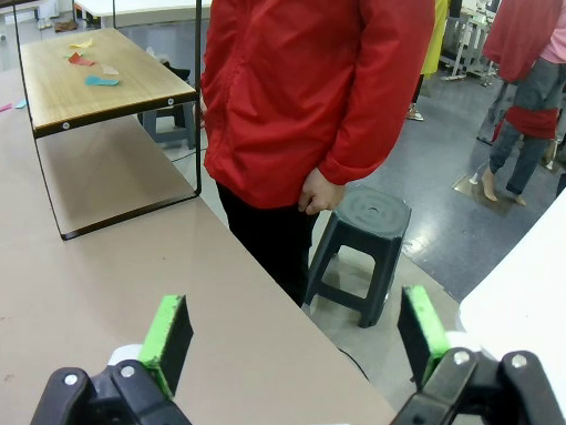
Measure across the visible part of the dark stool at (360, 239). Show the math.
Actual span: about 43.4 cm
Edge pixels: (341, 305), (376, 189)
Span in pixels = sqrt((376 - 341)^2 + (305 - 189)^2) = 121 px
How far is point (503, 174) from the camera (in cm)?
248.6
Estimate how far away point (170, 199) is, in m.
0.562
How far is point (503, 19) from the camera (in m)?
1.797
